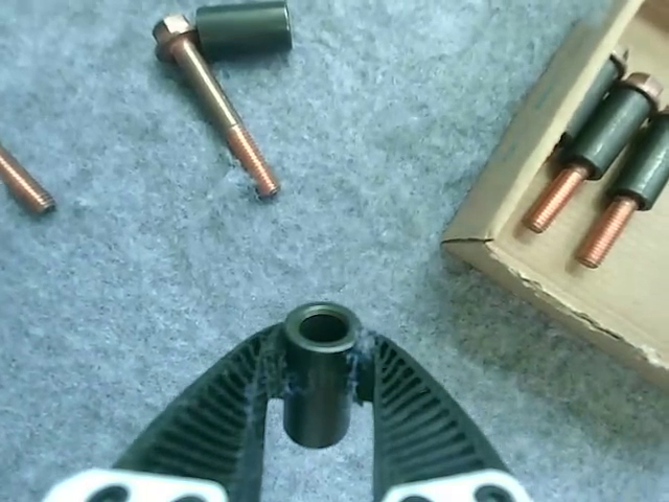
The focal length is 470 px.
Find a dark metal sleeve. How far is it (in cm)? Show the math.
Position in the image: (319, 329)
Edges: (321, 302), (321, 447)
Size in pixels = 447 - 302 = 145 px
Real size ~ 3.9 cm
Distance from the camera = focal length * real size / size in pixels = 470 * 3.9 / 145 = 12.6 cm
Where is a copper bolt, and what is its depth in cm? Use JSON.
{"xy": [24, 187], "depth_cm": 17.8}
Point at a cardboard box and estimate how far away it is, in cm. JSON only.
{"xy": [614, 303], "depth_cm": 20.3}
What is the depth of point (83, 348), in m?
0.185
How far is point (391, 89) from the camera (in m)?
0.196
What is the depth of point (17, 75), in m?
0.183
